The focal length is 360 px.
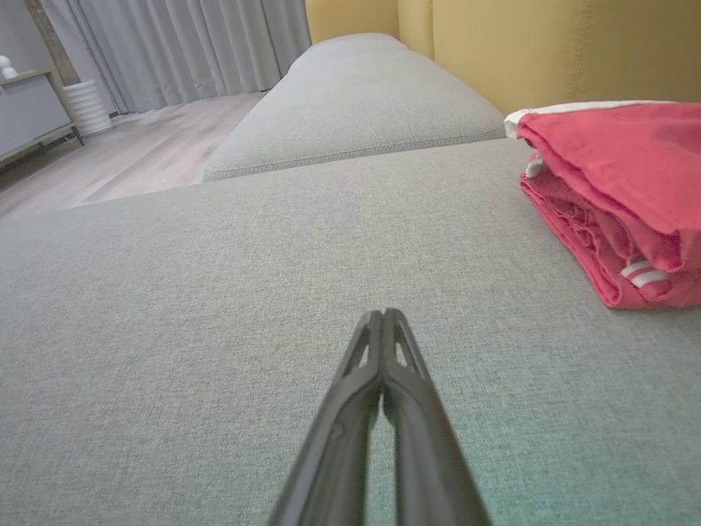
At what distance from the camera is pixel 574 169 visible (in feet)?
0.650

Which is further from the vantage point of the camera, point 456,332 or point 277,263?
point 277,263

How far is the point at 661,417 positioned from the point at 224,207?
338 millimetres

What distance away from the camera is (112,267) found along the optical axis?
0.281 metres

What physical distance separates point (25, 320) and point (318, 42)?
2829 mm

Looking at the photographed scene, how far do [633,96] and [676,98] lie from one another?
67 mm

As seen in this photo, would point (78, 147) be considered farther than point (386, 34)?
Yes

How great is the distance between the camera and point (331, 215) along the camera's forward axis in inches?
11.41

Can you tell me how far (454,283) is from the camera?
0.674 ft

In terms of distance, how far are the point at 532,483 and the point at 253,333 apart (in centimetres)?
15.0

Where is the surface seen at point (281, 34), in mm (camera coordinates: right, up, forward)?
(-589, 1969, 3294)

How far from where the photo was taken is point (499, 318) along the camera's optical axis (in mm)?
181

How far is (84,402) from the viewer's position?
183 mm

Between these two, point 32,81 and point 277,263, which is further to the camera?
point 32,81

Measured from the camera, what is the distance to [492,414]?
0.471 ft

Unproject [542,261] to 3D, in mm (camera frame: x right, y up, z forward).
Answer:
(116, 1, 210)

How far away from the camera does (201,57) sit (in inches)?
134.21
